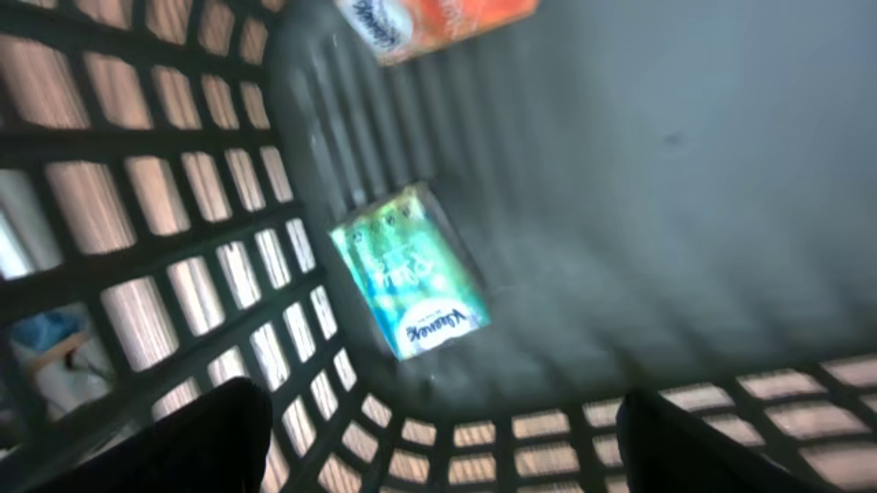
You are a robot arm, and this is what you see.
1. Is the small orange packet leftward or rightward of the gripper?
left
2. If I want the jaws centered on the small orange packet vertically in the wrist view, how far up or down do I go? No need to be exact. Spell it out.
three inches up
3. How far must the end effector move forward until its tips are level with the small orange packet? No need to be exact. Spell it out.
five inches
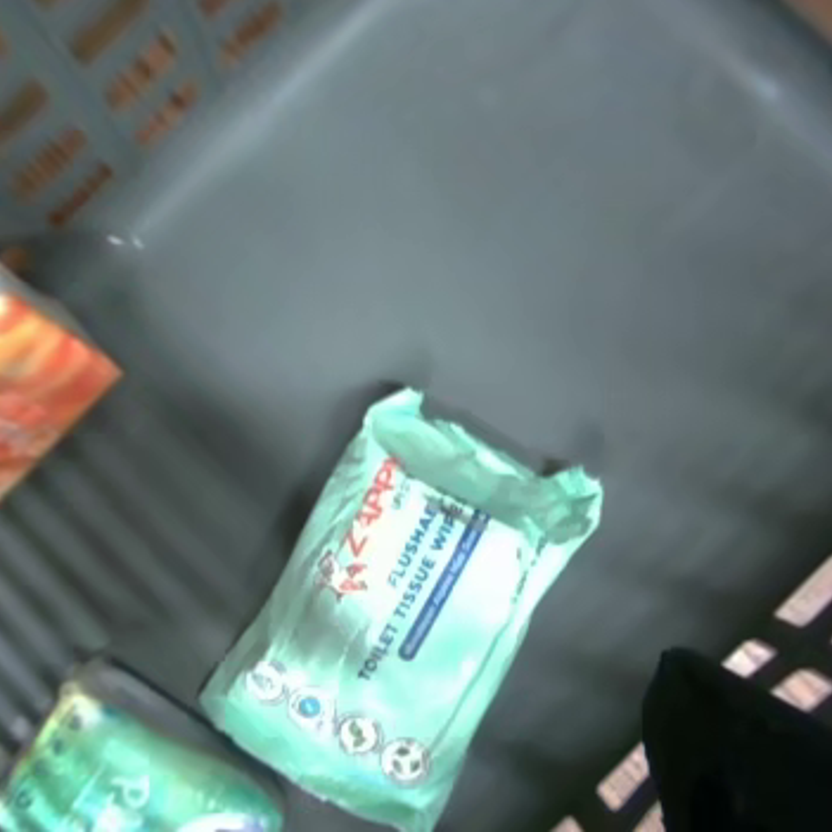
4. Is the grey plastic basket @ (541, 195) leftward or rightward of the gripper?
right
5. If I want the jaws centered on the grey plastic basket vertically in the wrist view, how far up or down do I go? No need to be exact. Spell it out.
one inch up
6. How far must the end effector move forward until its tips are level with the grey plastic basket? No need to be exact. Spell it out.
seven inches
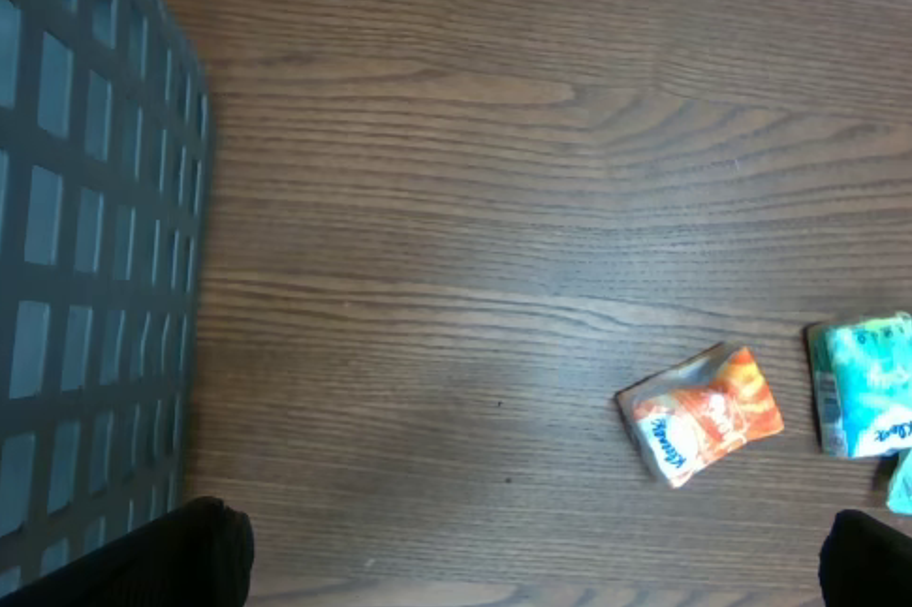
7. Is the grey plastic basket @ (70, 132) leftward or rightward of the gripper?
left
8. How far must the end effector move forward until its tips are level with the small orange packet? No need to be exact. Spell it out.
eight inches
